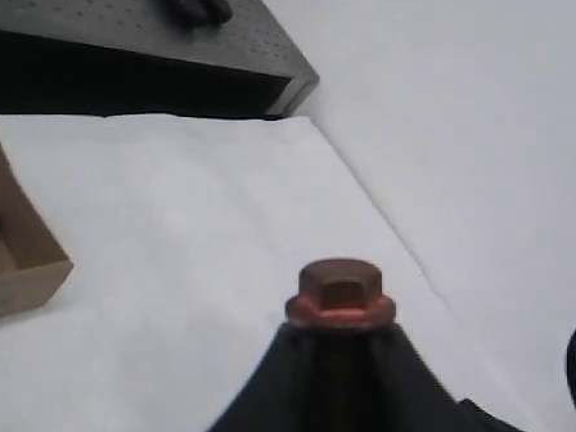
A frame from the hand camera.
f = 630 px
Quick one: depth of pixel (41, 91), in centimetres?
~62 cm.
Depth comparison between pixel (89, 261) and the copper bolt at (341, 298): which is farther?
Pixel (89, 261).
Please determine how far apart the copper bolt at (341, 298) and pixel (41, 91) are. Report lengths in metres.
~0.58 m.
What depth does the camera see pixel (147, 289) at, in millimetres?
~531 mm.
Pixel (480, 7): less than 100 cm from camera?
Yes.
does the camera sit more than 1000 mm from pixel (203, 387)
No.
